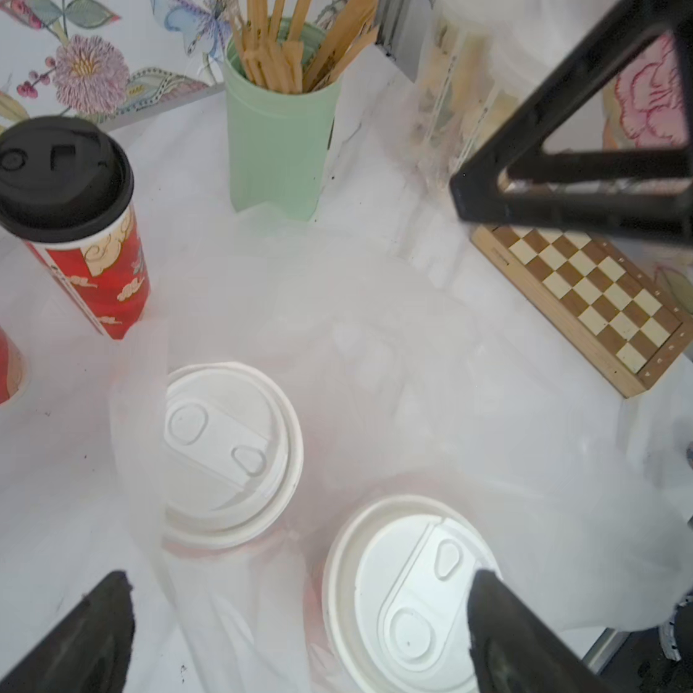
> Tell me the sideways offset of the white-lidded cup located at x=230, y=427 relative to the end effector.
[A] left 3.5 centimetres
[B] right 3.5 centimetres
A
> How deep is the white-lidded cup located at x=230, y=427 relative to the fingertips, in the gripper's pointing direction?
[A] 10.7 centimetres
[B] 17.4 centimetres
A
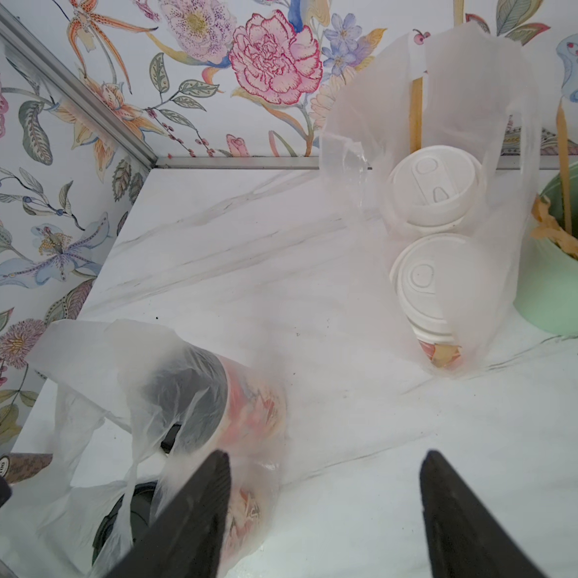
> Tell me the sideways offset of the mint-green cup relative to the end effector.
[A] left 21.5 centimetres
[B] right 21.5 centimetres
B
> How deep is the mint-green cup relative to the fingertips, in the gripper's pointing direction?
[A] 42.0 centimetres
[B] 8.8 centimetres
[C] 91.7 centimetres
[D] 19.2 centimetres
D
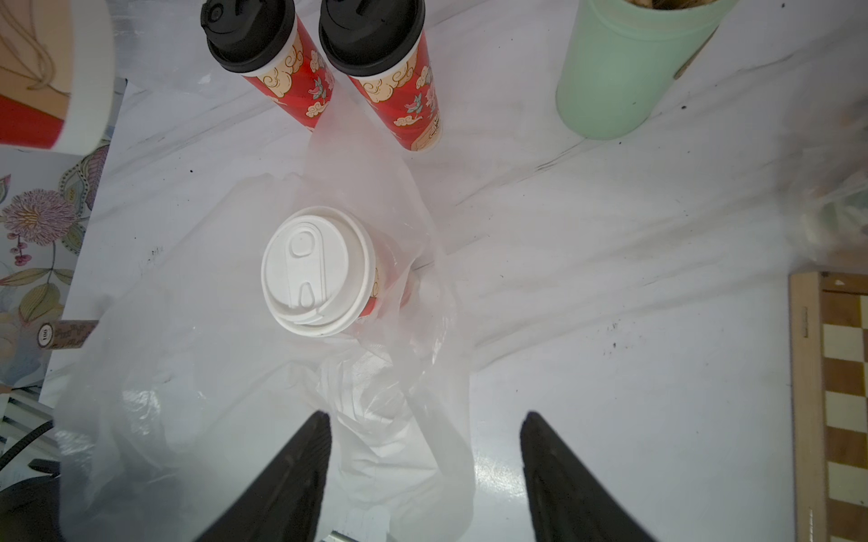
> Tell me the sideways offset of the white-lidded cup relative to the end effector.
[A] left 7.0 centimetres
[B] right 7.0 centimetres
A
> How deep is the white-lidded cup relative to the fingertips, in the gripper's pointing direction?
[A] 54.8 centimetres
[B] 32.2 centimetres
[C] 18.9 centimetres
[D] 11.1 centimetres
D
